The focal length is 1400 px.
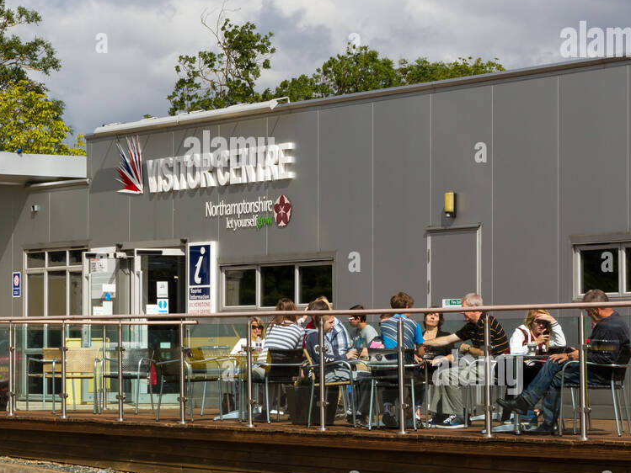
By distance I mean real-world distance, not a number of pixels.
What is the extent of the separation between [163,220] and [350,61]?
83.0 ft

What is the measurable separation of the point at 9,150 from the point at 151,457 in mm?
27411

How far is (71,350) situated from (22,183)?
28.0 ft

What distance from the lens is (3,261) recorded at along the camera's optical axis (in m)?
24.6

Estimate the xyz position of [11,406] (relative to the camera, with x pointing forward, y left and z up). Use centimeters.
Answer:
(1724, 376, -210)

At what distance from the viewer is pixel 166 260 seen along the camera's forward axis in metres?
21.3

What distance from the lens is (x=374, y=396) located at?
13056 mm

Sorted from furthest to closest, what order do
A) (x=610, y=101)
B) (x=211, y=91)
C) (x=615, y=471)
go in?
(x=211, y=91) > (x=610, y=101) > (x=615, y=471)

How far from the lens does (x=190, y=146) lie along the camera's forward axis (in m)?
21.0

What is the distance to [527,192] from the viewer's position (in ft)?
53.2

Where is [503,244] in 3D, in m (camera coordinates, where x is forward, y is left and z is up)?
(16.42, -2.17, -0.09)

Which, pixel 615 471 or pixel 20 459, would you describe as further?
pixel 20 459

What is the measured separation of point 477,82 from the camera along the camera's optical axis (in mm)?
16741

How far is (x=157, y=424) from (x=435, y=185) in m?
4.68

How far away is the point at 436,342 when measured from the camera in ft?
40.8

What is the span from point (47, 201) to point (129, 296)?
3.05m

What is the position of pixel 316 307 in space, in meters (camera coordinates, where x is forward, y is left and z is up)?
(14.35, -0.01, -0.72)

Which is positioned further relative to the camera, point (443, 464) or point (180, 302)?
point (180, 302)

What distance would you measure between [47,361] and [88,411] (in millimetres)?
986

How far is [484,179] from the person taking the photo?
16.7 meters

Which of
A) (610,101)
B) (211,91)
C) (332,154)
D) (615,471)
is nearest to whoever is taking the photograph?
(615,471)

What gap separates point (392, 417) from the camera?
1288cm

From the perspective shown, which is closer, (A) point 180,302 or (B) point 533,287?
(B) point 533,287
